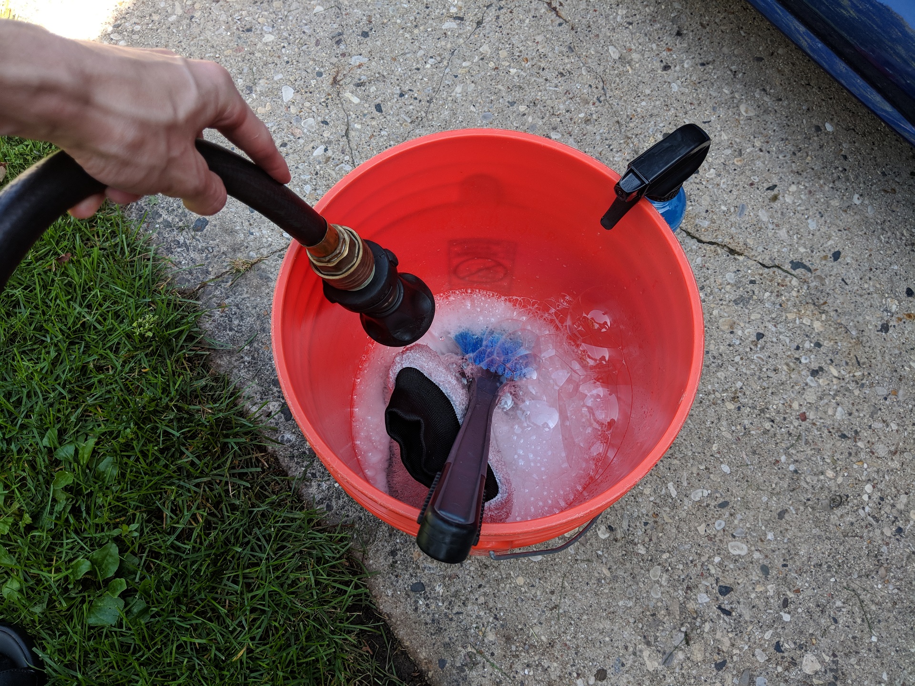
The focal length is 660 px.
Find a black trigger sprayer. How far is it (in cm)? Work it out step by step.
Position in the image: (659, 172)
Edges: (600, 223), (705, 132)
Size in pixels = sqrt((705 - 600)^2 + (223 - 132)^2) = 139 px
Physical size: about 9.3 cm
Distance = focal length * physical size / size in pixels = 660 * 9.3 / 139 = 44.2 cm
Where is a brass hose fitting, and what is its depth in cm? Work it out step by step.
Position in the image: (342, 259)
Edges: (322, 239), (368, 283)
Size in pixels = sqrt((368 - 322)^2 + (283 - 239)^2) = 64 px
Physical size: about 4.0 cm
Distance = focal length * physical size / size in pixels = 660 * 4.0 / 64 = 41.2 cm
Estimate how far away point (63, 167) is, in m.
0.30
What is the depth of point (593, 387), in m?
0.65
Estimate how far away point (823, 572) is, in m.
0.61
